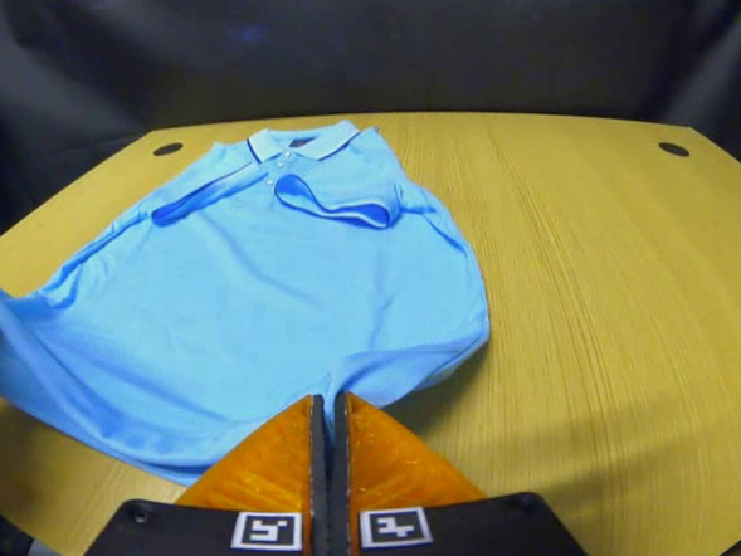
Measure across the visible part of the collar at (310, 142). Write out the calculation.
Physical span ~ 14.2 cm
Edges: (252, 149), (352, 137)
Span in the image = sqrt((352 - 252)**2 + (149 - 137)**2) = 101 px
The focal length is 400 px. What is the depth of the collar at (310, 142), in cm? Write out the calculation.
Depth = focal length * physical span / span in the image = 400 * 14.2 / 101 = 56.2 cm
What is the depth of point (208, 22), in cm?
60.6
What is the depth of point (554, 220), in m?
0.34
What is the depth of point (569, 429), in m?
0.17
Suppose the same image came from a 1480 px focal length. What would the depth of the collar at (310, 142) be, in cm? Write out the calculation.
Depth = focal length * physical span / span in the image = 1480 * 14.2 / 101 = 208.1 cm
